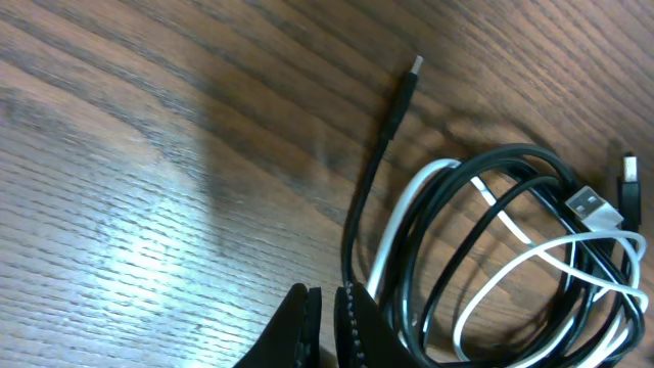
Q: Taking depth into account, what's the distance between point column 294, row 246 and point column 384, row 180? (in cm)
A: Approximately 4.6 centimetres
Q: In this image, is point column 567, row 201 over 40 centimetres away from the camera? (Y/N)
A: N
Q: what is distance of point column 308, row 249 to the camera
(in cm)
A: Approximately 13.7 centimetres
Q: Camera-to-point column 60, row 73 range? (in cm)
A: Approximately 10.3 centimetres
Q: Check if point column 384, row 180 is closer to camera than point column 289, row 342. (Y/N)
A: N
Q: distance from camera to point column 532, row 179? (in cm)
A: Approximately 14.5 centimetres
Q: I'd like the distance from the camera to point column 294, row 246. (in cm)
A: Approximately 13.5 centimetres
